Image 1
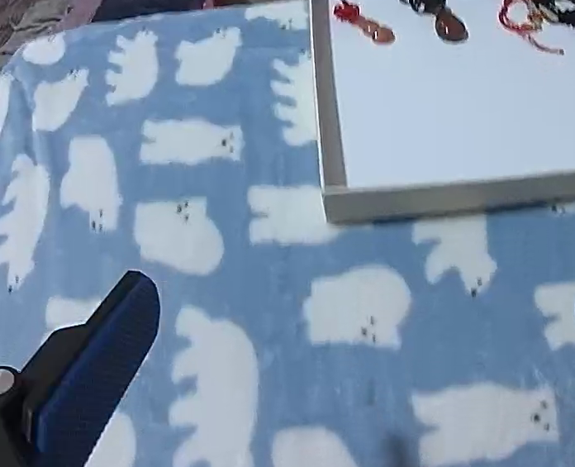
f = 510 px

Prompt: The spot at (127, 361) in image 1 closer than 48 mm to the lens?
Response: no

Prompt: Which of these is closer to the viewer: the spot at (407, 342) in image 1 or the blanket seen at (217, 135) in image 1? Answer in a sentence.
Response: Depth-wise, of the spot at (407, 342) in image 1 and the blanket seen at (217, 135) in image 1, the nearer is the spot at (407, 342) in image 1.

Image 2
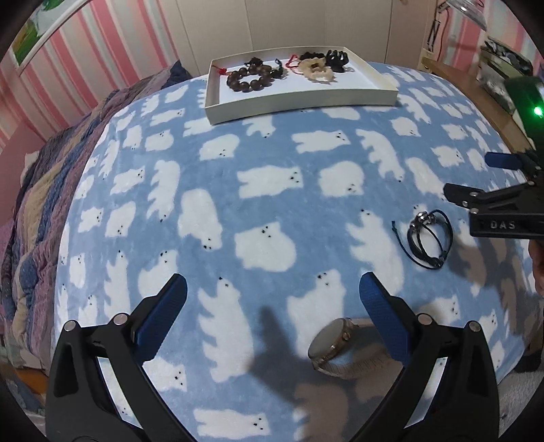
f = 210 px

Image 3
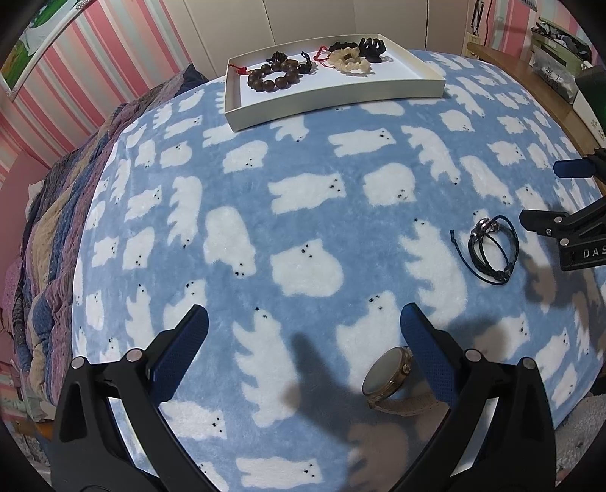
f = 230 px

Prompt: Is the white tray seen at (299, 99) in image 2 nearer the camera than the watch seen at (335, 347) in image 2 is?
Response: no

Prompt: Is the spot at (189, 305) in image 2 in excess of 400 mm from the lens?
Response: no

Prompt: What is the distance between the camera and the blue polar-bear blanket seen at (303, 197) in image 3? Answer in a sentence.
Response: The distance between the lens and the blue polar-bear blanket seen at (303, 197) in image 3 is 226 mm.

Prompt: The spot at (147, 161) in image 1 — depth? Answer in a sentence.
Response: The camera sees the spot at (147, 161) in image 1 at a depth of 344 mm.

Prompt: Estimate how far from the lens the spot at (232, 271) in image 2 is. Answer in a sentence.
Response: The z-distance from the camera to the spot at (232, 271) in image 2 is 196 mm.

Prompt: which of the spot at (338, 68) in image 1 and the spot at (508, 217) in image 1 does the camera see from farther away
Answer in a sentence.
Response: Of the spot at (338, 68) in image 1 and the spot at (508, 217) in image 1, the more distant from the viewpoint is the spot at (338, 68) in image 1.

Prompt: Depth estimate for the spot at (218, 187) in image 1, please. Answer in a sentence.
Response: The spot at (218, 187) in image 1 lies at roughly 327 mm from the camera.

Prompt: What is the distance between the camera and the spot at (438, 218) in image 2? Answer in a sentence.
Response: The z-distance from the camera to the spot at (438, 218) in image 2 is 194 mm.

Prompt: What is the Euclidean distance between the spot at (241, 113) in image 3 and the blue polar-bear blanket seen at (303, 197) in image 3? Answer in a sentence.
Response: Measured point to point, the spot at (241, 113) in image 3 and the blue polar-bear blanket seen at (303, 197) in image 3 are 146 mm apart.

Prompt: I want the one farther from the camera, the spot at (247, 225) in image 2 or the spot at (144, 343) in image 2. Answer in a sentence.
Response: For the spot at (247, 225) in image 2 versus the spot at (144, 343) in image 2, the deeper object is the spot at (247, 225) in image 2.

